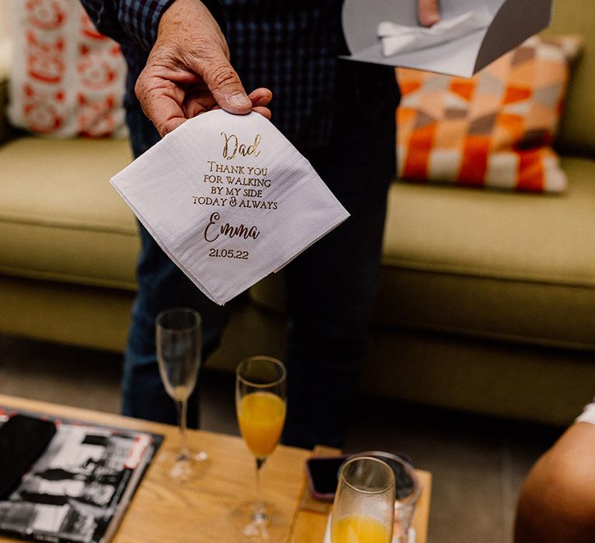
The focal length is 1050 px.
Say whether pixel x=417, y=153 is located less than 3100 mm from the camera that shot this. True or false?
True
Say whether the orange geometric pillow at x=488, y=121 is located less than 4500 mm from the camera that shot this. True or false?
True
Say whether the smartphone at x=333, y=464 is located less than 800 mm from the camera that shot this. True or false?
False
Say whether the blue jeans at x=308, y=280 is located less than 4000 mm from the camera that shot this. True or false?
True
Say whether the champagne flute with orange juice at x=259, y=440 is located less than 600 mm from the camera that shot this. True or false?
False
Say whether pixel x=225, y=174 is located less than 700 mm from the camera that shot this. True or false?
False
